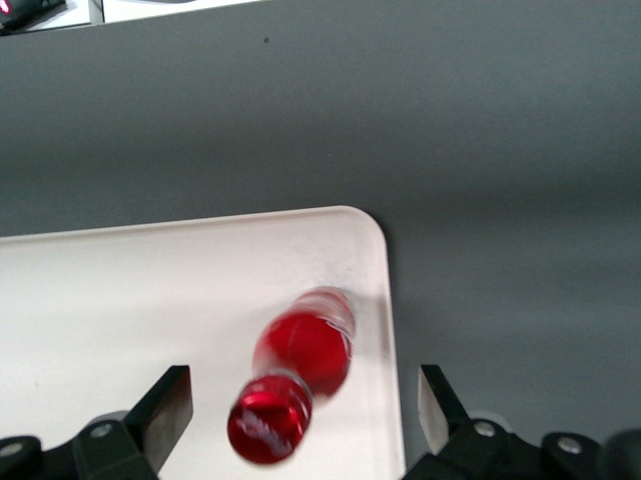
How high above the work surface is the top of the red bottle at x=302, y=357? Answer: It reaches 17.2 cm.
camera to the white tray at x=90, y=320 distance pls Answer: 31.8 cm from the camera.
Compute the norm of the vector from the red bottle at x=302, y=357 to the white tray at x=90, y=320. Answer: That's roughly 22.6 cm.
